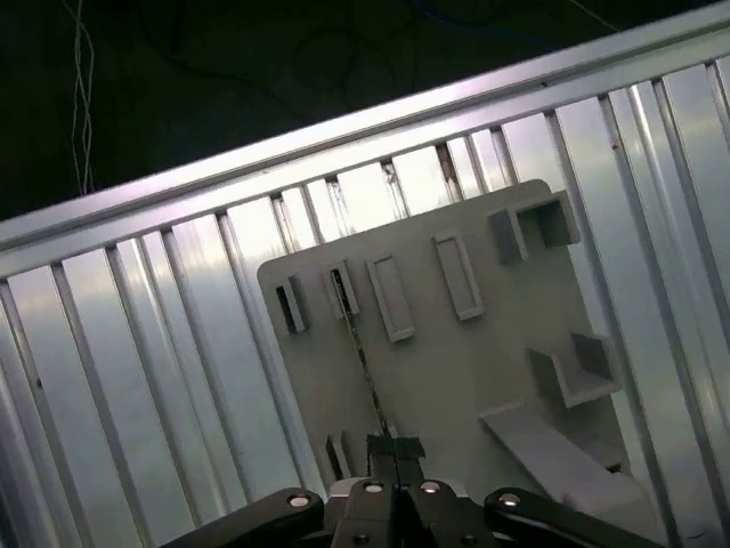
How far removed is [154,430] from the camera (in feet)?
1.025

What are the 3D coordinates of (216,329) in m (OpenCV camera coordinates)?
(-0.102, 0.034, 0.314)

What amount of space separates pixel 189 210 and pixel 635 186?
1.025 ft

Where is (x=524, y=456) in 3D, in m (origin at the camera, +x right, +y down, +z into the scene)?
(0.082, 0.090, 0.230)

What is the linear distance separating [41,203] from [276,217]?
44.08 inches

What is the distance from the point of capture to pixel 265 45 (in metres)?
1.126

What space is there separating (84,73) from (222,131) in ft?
1.251

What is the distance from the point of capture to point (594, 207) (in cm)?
31.5

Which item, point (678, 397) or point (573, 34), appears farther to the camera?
point (573, 34)

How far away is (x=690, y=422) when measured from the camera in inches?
12.51

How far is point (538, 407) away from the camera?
1.014 feet

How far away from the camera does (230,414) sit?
0.316 m

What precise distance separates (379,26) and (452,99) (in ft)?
3.169

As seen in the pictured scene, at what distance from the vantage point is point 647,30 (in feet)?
1.019

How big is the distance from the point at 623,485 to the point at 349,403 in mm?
172

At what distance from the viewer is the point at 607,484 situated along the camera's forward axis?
0.178 metres

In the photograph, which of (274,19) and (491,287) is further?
(274,19)

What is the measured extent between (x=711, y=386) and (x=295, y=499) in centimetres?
33.7

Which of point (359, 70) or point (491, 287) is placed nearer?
point (491, 287)

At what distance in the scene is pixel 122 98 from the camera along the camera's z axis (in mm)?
1127

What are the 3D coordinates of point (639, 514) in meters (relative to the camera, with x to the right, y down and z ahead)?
(0.106, 0.089, 0.171)
